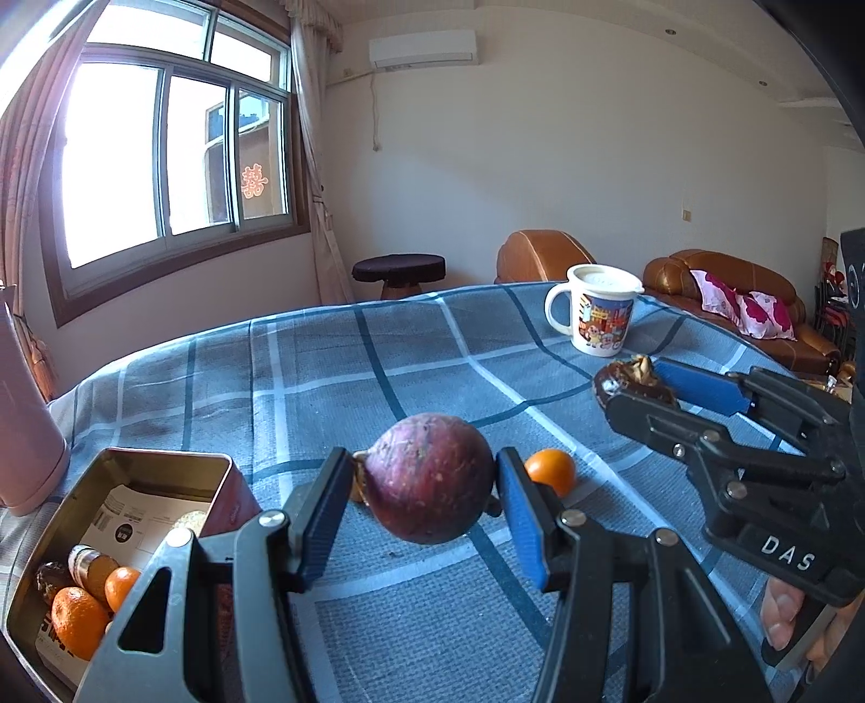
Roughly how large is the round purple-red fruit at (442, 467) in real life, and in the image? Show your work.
True size ~ 4.8 cm
Opposite edges: (377, 520), (483, 436)
Size in the image = sqrt((483 - 377)**2 + (520 - 436)**2) = 135 px
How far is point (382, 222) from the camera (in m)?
2.315
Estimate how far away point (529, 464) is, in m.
0.194
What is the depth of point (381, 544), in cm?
17.2
